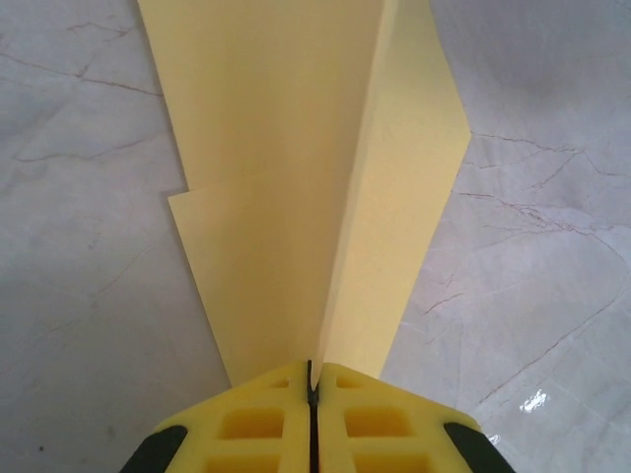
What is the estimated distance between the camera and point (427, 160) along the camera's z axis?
0.416 ft

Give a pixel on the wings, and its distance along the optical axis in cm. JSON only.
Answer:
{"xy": [286, 167], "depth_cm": 10.2}

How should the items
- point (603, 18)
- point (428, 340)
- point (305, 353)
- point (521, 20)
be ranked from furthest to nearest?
1. point (603, 18)
2. point (521, 20)
3. point (428, 340)
4. point (305, 353)

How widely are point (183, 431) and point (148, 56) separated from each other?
0.261 ft

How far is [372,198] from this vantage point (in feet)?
0.378

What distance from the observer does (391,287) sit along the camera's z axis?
0.117 meters

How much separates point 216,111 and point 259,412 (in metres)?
0.069

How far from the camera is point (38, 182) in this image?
77 mm

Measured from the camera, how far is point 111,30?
85 mm

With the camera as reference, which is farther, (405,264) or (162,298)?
(405,264)

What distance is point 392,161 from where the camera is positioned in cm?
12.0

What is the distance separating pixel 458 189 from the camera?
5.24 inches

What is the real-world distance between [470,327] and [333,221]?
64 millimetres

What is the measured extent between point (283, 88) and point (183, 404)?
83 mm

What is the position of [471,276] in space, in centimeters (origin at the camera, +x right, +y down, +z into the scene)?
(5.6, 1.3, 13.3)

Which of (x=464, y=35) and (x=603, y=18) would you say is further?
(x=603, y=18)

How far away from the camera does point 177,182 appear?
0.090 metres

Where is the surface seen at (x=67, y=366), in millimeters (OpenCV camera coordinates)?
(-49, 26, 77)
